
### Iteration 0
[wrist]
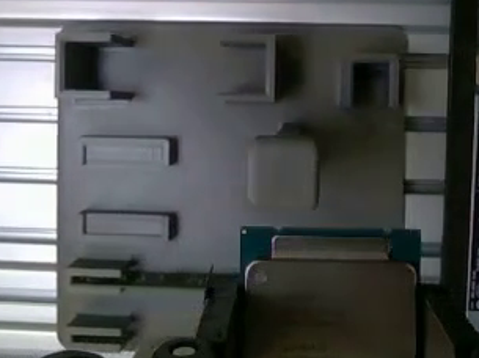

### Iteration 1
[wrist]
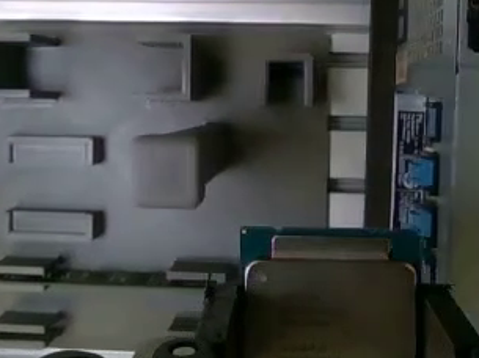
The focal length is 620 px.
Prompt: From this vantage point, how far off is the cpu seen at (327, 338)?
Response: 15.8 centimeters.

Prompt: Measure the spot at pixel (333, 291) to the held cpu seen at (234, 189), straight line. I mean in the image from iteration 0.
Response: 23.8 centimeters.

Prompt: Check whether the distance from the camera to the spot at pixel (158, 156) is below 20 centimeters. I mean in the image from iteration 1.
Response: No.

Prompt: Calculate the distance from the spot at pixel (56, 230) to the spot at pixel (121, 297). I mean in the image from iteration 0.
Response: 5.9 centimeters.

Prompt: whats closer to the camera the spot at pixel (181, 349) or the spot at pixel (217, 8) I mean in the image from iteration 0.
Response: The spot at pixel (181, 349).

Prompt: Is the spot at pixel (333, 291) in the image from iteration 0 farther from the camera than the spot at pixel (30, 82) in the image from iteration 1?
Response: No.

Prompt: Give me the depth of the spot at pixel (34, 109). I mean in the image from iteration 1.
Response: 40.0 centimeters.

